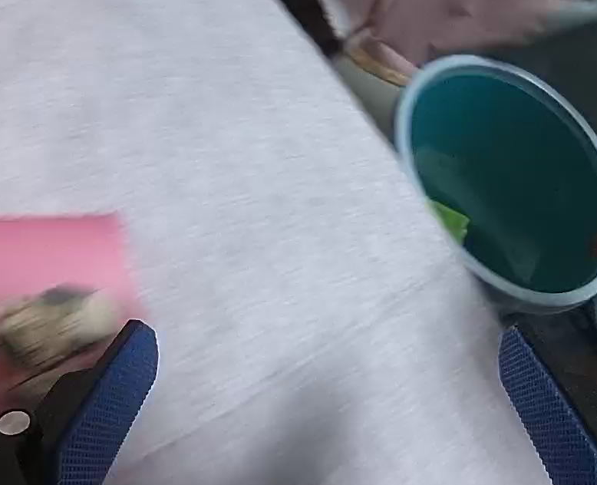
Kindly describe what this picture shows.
A gripper's two blue-padded fingers are seen above a pale, cloth-like surface, with a blurred pink item at the left and a round teal container holding something green at the upper right.

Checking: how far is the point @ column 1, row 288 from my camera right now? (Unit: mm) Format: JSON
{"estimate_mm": 111}

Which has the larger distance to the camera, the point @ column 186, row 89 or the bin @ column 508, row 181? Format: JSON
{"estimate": "bin"}

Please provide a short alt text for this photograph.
Gripper fingers over a pale surface, near a pink item and a teal container.

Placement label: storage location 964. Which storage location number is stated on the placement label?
Storage location 964.

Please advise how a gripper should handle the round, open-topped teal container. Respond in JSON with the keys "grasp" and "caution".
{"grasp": "Pinch the exposed rim with one finger inside and one outside.", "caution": "Keep the container upright so that its contents do not spill."}

